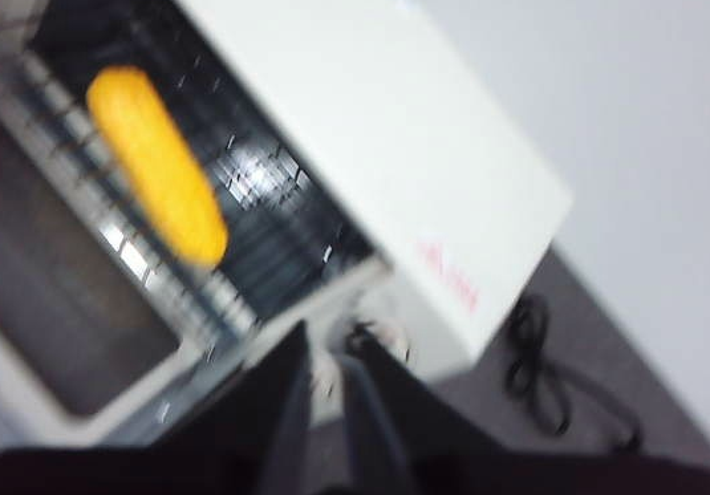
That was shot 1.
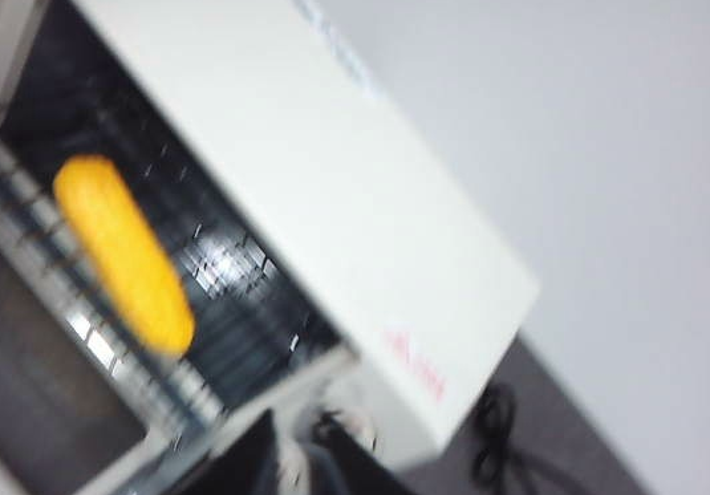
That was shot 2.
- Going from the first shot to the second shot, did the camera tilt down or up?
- Up.
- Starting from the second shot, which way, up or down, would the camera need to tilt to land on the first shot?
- Down.
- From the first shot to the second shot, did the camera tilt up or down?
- Up.
